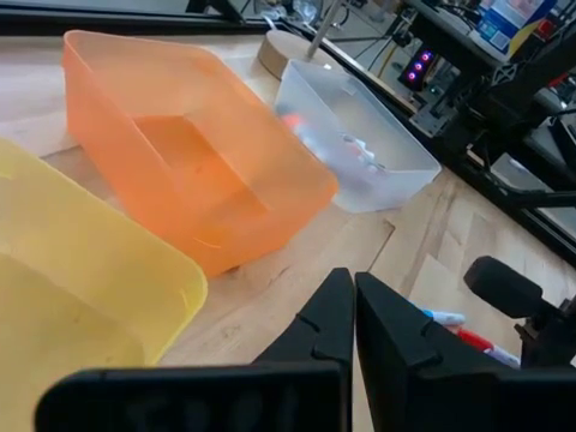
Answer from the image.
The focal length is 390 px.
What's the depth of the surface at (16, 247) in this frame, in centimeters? Roughly 21.1 cm.
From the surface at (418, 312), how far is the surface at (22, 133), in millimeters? Roughly 288 mm.
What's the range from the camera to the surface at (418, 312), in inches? Roughly 3.0 in.
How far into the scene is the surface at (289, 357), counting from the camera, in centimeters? Roughly 6.1 cm.
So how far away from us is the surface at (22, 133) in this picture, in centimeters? Roughly 26.9 cm.
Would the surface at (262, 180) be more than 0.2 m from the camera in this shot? Yes.
